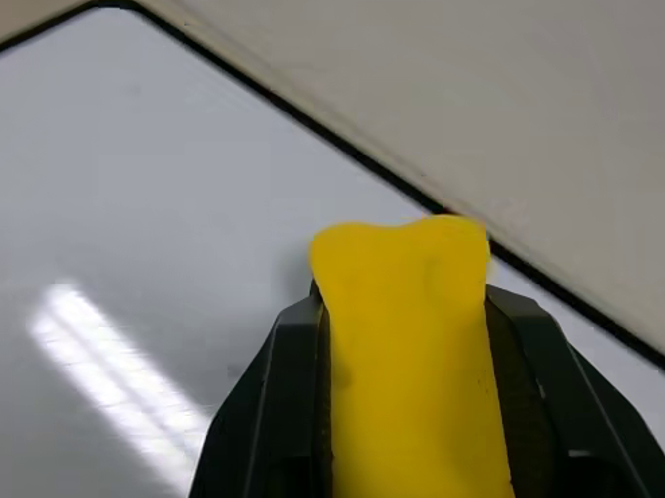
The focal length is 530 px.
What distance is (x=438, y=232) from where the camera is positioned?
0.340 ft

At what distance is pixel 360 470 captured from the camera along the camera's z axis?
0.262ft

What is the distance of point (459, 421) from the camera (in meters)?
0.083

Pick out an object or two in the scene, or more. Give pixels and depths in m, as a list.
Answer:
- eraser (412, 399): 0.085 m

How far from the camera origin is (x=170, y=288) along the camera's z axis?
0.375 feet

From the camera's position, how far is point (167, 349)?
4.28 inches

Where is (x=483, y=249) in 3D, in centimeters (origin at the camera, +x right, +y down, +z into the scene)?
(2.9, 0.0, 10.1)

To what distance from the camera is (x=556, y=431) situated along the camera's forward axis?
0.205 ft

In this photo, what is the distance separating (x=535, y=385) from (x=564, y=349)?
0.010 metres

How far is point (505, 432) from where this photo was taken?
0.263 feet

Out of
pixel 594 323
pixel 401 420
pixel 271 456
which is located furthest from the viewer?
pixel 594 323

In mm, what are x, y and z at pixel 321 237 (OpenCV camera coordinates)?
(-2, -2, 105)

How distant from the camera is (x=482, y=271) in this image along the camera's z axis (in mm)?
98

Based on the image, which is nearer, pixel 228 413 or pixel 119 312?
pixel 228 413

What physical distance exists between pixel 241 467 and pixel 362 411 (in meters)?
0.028

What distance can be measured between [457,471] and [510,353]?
0.064 feet

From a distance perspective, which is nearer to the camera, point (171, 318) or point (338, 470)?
point (338, 470)

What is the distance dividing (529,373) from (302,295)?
0.185ft
